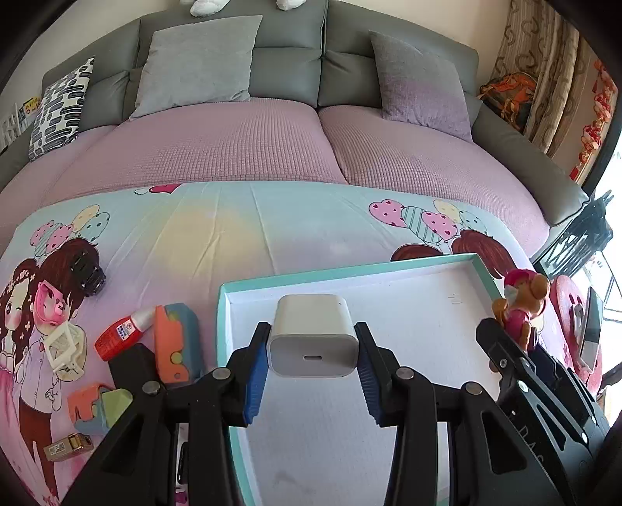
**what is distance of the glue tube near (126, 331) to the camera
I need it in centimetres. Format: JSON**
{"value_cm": 15.8}

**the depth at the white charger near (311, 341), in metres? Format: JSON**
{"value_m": 0.102}

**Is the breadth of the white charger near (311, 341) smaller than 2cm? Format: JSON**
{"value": false}

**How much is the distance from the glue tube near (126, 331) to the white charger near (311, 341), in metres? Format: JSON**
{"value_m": 0.172}

